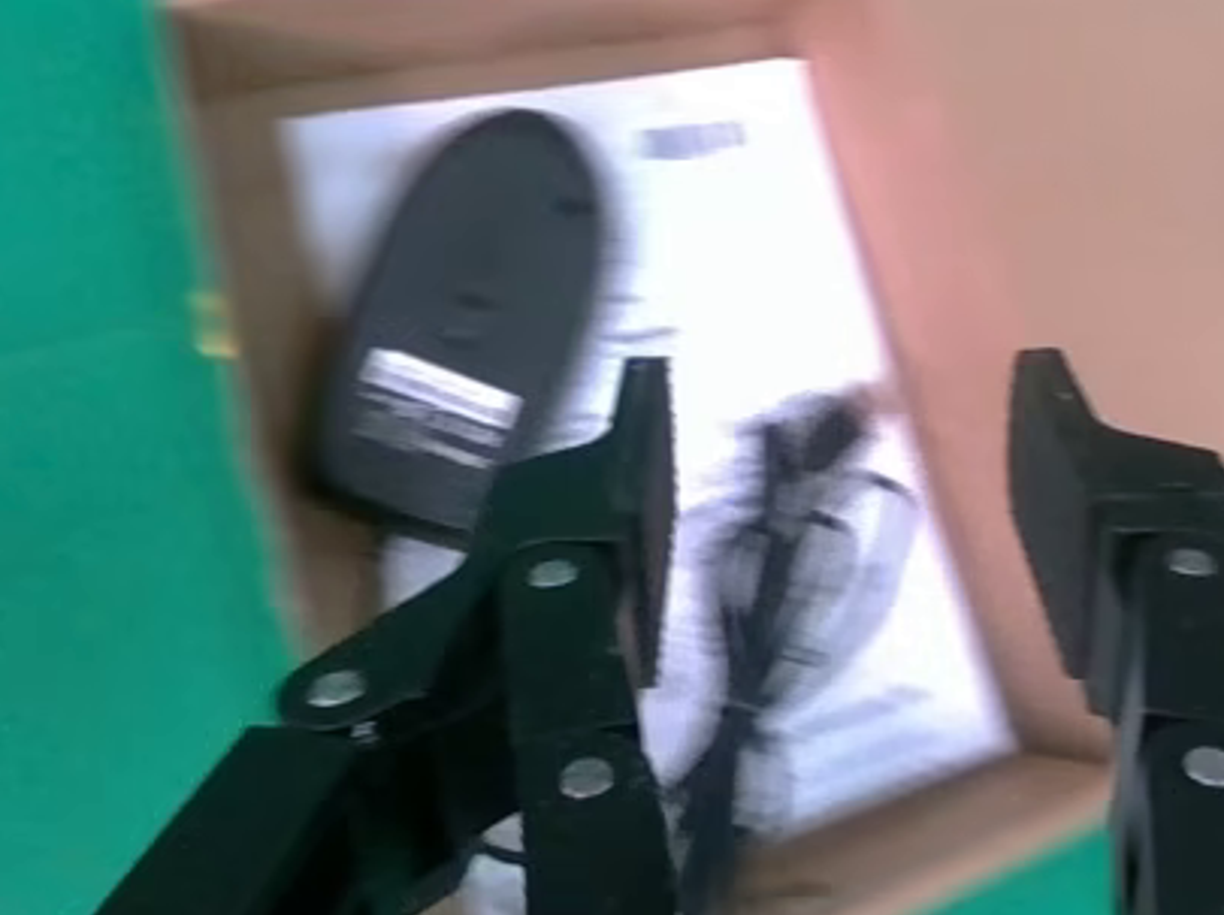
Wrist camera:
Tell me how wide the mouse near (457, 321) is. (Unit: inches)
That'd be about 2.1 inches.
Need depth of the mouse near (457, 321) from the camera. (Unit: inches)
Close to 12.1 inches.
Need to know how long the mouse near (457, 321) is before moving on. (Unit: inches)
It measures roughly 4.2 inches.
